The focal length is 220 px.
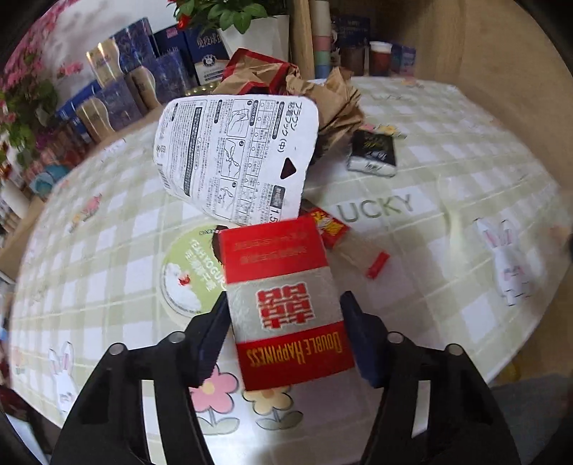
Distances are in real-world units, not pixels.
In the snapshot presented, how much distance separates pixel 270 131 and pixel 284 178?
1.54 inches

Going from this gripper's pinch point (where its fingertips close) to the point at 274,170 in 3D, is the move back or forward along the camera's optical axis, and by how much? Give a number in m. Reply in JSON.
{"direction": "forward", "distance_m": 0.022}

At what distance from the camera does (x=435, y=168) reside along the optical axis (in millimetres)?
205

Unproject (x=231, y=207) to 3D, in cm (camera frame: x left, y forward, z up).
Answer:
(4.4, 17.7, 2.4)

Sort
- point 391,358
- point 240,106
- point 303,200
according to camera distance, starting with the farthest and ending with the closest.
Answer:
point 303,200, point 240,106, point 391,358

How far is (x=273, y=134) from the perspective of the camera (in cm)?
14.8

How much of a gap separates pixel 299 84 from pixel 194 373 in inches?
8.16

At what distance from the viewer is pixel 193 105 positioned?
161mm

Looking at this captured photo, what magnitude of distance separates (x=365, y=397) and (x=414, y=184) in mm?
195

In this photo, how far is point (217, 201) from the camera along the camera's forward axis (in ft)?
0.592

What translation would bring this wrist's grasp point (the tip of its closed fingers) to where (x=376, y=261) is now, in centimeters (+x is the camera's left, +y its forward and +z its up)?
(-6.5, 1.6, 1.8)

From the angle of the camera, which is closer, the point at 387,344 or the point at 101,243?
the point at 387,344

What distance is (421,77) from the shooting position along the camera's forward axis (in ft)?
1.558

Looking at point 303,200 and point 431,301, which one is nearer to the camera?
point 431,301

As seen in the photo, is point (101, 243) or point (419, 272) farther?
point (101, 243)

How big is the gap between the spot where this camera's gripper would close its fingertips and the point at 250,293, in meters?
0.031

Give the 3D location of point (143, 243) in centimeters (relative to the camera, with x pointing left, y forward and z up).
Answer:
(14.1, 18.7, -0.6)

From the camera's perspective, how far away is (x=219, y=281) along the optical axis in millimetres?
138

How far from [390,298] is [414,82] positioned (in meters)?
0.596

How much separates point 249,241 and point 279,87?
15.3 cm

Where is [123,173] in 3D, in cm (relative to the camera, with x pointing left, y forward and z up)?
(25.8, 27.3, 10.3)

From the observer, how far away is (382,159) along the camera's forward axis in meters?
0.188

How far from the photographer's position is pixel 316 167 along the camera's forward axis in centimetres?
21.7

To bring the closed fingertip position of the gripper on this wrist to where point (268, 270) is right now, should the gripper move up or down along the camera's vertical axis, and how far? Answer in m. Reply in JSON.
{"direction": "up", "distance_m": 0.018}

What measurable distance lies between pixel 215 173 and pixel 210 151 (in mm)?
21

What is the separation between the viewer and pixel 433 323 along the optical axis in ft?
0.397

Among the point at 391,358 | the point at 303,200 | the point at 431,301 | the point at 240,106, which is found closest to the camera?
the point at 391,358
